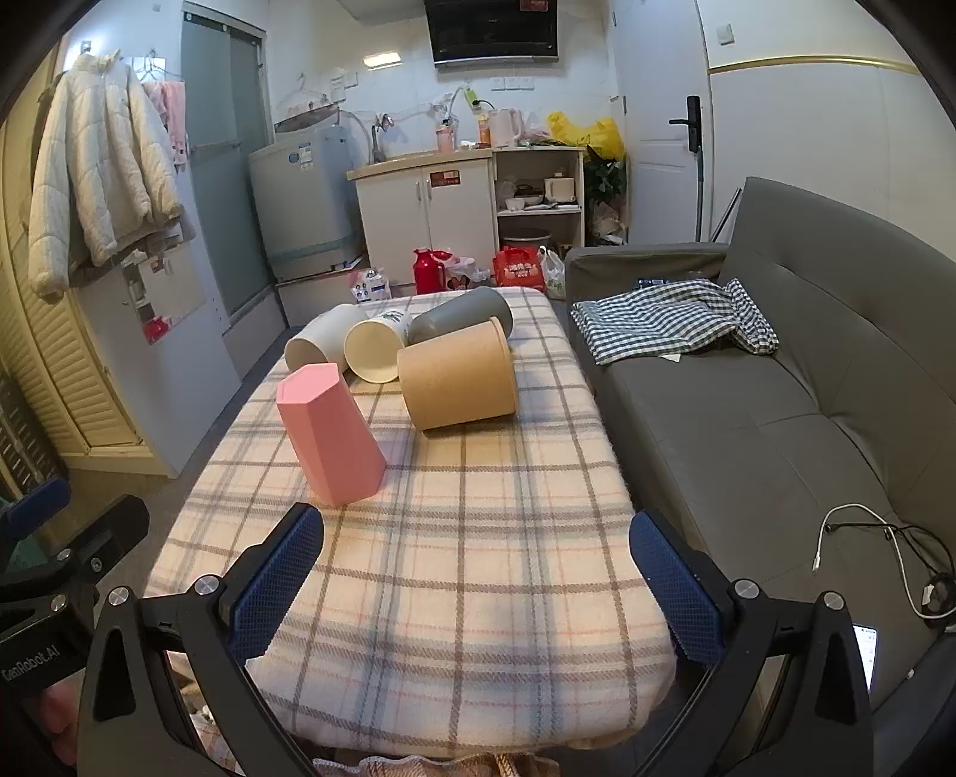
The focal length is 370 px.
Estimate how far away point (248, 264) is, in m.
1.564
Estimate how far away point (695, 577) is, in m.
0.069
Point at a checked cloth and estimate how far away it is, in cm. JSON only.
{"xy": [682, 317], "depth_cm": 79.5}
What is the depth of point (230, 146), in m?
1.235
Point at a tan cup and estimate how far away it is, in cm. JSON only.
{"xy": [459, 376], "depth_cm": 28.3}
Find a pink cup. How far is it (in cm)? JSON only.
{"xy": [336, 449], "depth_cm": 24.1}
